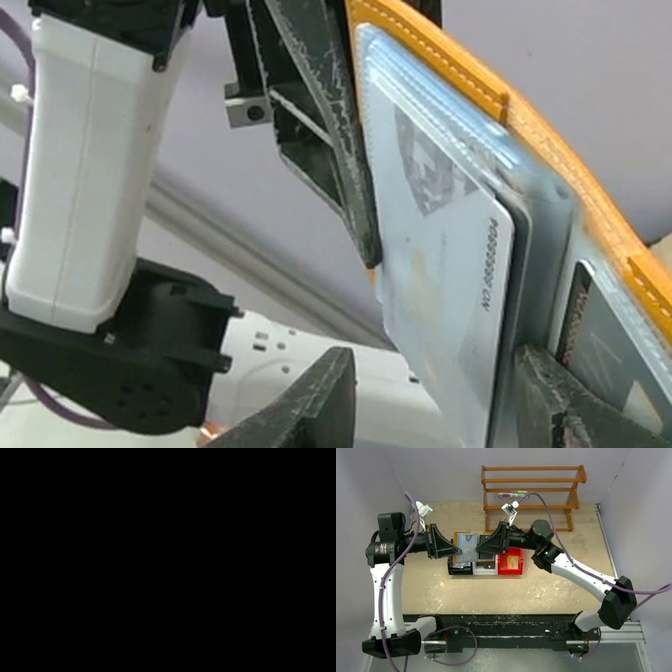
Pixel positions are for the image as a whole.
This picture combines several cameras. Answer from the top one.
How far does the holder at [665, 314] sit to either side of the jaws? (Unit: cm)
Right 3.6 centimetres.
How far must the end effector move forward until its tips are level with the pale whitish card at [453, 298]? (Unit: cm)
About 1.6 centimetres.
